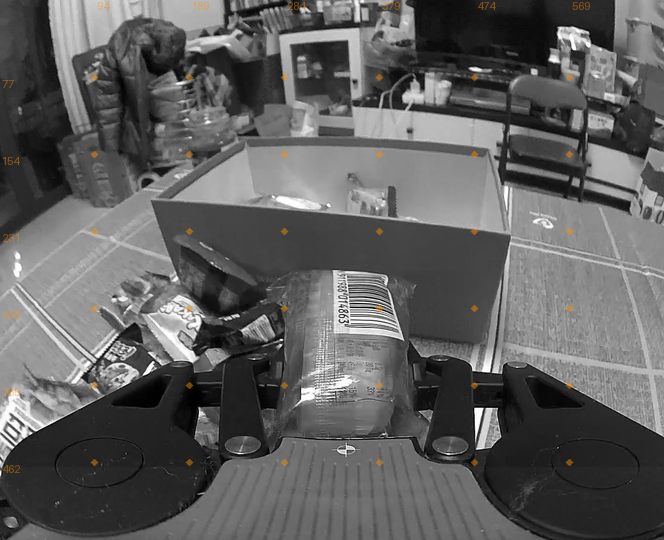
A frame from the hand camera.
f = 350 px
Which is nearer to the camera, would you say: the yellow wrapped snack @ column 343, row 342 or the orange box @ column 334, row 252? The yellow wrapped snack.
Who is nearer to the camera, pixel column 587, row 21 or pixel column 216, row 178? Pixel column 216, row 178.
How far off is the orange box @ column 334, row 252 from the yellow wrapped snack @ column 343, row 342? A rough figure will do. About 143 millimeters.
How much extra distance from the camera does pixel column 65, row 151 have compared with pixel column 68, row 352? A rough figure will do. About 1258 millimeters.
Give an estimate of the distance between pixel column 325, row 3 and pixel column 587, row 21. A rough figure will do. About 1330 millimeters.
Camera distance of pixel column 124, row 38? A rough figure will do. About 1058 millimeters.
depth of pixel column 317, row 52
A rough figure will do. About 1640 millimeters.
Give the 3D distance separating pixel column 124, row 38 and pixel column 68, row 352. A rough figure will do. About 1453 millimeters.
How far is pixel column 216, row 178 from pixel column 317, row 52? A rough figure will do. About 1664 millimeters.
